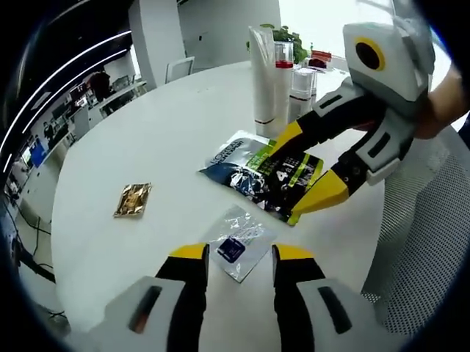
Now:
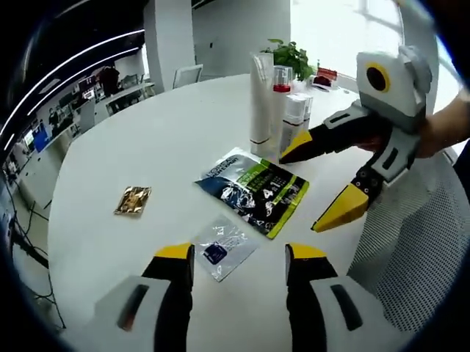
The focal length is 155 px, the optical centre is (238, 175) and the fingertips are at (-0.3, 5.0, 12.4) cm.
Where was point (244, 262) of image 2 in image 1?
[265, 257]
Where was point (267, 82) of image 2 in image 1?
[269, 58]
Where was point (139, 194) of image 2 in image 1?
[138, 192]
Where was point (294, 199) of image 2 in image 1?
[310, 179]
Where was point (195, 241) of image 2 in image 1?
[208, 238]
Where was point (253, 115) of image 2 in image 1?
[257, 93]
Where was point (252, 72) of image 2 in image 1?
[253, 49]
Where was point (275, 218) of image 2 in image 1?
[294, 201]
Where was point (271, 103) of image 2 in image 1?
[274, 80]
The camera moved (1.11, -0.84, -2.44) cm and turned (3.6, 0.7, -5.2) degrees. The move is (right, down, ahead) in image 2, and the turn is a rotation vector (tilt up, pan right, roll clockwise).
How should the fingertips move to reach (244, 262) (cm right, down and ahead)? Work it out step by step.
Match in image 1: (265, 257)
Lens distortion: too large to triangulate
Depth ≈ 15.8 cm
Right of the camera ≈ 0.7 cm
Down from the camera ≈ 10.1 cm
From the fingertips = (right, down, depth) − fingertips = (0.7, 10.1, 15.8) − (-0.3, 5.0, 12.4) = (1.0, 5.1, 3.4) cm
If I closed now, would that point be between the fingertips? no
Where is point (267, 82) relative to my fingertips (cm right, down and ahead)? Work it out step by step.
Match in image 1: (269, 58)
Lens distortion: too large to triangulate
Depth ≈ 20.7 cm
Right of the camera ≈ 4.5 cm
Down from the camera ≈ -14.4 cm
From the fingertips = (right, down, depth) − fingertips = (4.5, -14.4, 20.7) − (-0.3, 5.0, 12.4) = (4.8, -19.4, 8.3) cm
If I closed now, would that point be between the fingertips? no
